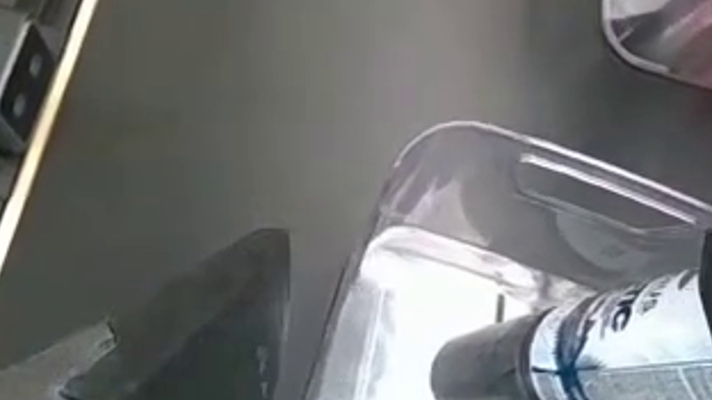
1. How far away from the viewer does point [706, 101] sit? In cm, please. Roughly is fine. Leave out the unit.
41
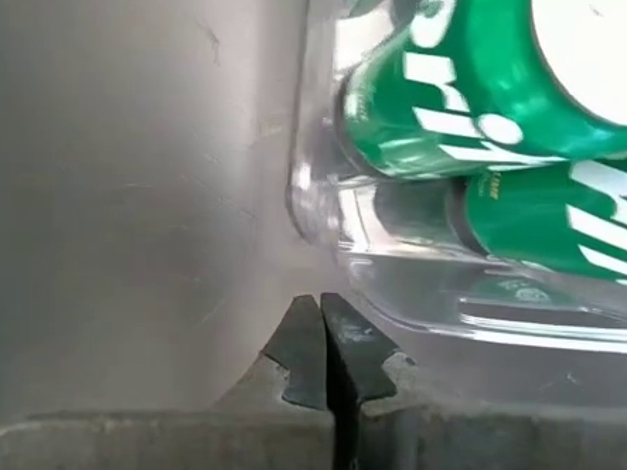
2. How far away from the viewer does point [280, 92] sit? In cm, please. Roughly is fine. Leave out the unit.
22
